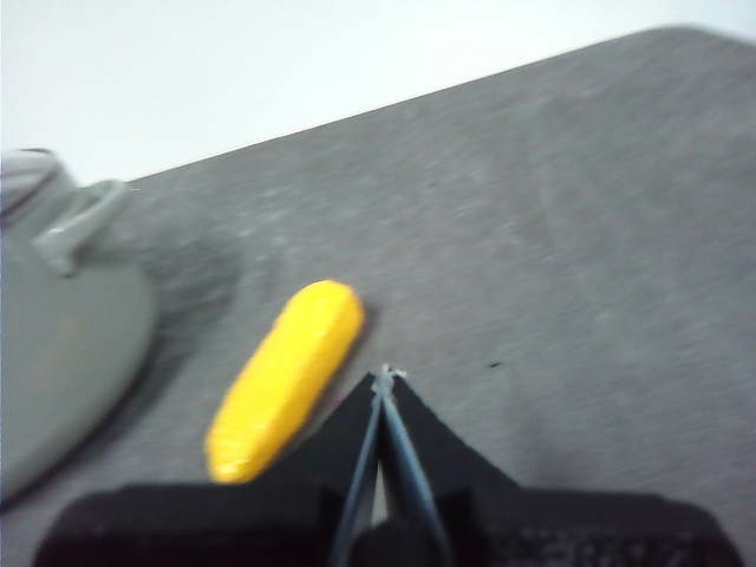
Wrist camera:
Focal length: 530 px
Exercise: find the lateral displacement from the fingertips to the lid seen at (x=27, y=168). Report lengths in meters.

Should be 0.209 m to the left.

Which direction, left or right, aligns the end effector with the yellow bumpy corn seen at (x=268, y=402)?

The yellow bumpy corn seen at (x=268, y=402)? left.

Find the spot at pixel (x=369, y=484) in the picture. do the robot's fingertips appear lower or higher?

The robot's fingertips are higher in the picture.

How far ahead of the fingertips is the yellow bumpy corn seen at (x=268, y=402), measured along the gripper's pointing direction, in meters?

About 0.128 m along the axis.

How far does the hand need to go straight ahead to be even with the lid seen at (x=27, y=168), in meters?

0.209 m.

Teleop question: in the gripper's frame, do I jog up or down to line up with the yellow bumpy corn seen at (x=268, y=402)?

Shift down.

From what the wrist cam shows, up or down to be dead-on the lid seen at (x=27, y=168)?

Up, in the camera frame.

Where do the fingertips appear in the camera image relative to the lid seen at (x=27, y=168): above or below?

In the camera image, the fingertips are below the lid seen at (x=27, y=168).

